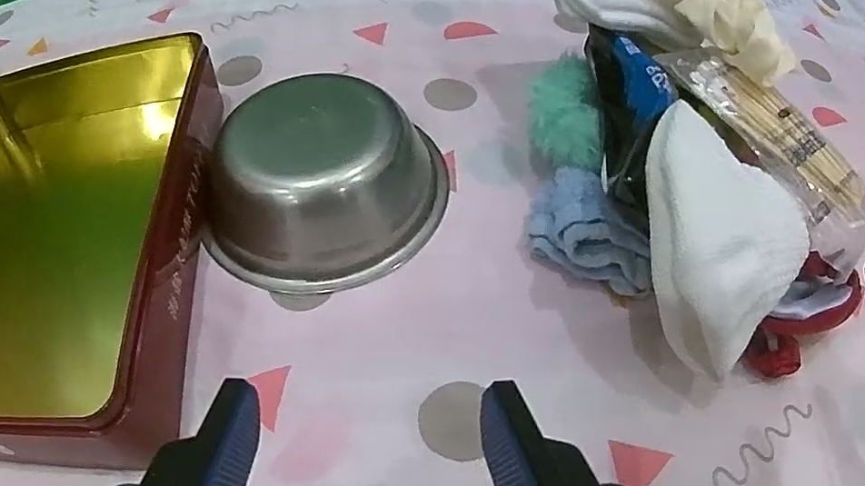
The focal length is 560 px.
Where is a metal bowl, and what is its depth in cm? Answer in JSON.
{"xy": [329, 190], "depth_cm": 23.5}
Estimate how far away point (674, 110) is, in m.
0.187
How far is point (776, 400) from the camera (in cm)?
19.0
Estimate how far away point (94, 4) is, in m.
0.457
